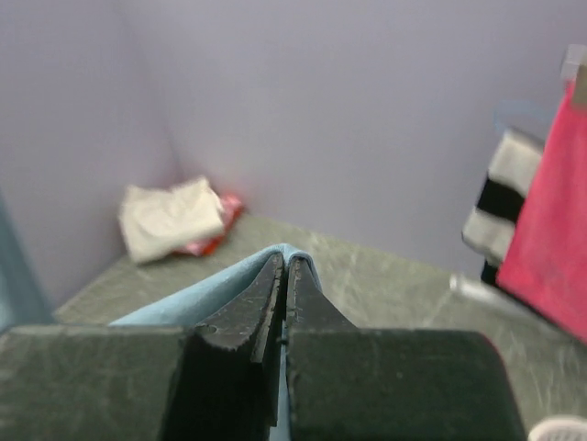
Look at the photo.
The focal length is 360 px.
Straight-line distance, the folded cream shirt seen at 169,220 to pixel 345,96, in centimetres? 52.5
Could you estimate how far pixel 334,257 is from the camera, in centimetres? 85.0
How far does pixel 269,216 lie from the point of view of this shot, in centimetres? 99.7
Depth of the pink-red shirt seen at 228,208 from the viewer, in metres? 0.975
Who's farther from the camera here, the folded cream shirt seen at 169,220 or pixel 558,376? folded cream shirt seen at 169,220
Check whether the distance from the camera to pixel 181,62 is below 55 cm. nope
